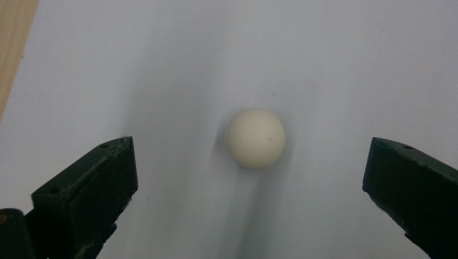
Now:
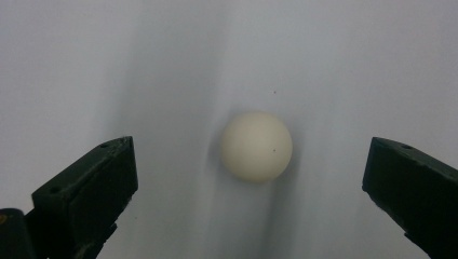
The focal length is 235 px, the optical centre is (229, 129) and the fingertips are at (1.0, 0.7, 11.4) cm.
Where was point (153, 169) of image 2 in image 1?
[158, 164]
